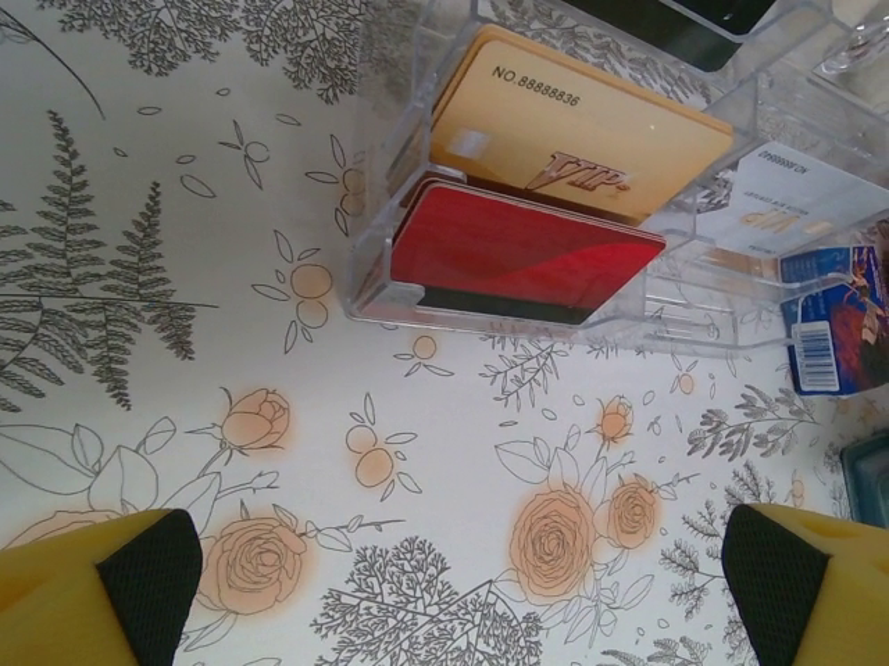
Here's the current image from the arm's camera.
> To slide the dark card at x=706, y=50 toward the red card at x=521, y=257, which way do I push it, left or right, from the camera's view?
Left
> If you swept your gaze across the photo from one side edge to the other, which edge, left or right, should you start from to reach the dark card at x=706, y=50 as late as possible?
Left
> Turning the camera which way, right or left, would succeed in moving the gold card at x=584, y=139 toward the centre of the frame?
Right
